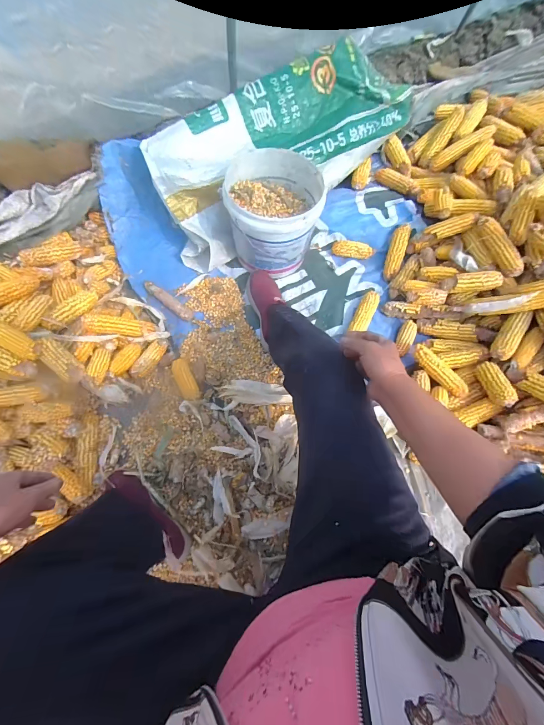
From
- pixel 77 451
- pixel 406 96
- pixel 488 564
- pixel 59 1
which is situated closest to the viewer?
pixel 488 564

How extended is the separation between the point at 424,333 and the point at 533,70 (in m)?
1.097

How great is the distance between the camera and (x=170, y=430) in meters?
0.829

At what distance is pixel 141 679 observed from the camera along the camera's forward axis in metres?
0.316

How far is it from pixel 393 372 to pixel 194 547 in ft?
1.998

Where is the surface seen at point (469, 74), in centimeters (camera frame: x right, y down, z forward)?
(73.0, -106.7, 115.3)

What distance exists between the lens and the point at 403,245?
3.218 ft

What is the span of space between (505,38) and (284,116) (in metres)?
1.099

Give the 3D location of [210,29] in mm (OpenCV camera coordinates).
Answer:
(-243, -1316, 1232)

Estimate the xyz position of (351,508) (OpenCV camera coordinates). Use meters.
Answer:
(0.111, 0.203, 0.433)

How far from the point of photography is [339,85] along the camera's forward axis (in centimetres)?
94.0

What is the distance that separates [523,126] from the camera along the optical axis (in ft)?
3.315

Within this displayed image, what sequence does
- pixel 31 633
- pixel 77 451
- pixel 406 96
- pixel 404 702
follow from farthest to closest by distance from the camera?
1. pixel 406 96
2. pixel 77 451
3. pixel 31 633
4. pixel 404 702

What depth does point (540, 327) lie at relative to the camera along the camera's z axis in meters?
0.769

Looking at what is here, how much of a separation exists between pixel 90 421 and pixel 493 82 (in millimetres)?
1788

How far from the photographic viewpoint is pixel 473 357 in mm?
825

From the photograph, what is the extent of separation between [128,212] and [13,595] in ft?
3.284

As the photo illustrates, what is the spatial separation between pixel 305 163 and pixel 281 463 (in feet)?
2.643

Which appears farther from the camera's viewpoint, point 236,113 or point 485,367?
point 236,113

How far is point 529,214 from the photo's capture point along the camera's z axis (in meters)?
0.801

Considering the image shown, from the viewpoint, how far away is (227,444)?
0.806 metres

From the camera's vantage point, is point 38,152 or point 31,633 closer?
point 31,633

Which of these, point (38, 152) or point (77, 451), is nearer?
point (77, 451)
